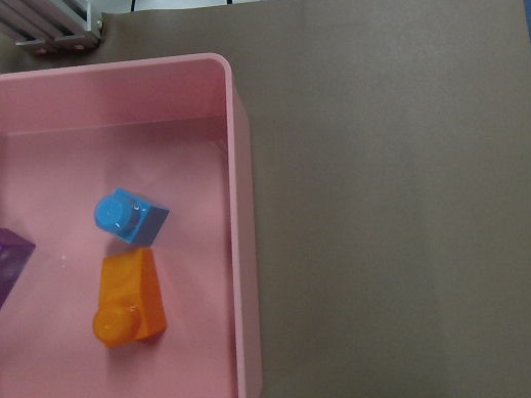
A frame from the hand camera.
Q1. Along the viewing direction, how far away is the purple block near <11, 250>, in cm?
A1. ~35.9 centimetres

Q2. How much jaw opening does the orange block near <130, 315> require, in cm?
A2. ~4.5 centimetres

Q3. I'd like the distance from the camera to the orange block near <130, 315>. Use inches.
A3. ~12.6 inches

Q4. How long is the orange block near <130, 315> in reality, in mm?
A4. ~66 millimetres

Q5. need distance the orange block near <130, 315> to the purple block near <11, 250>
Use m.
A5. ~0.119 metres

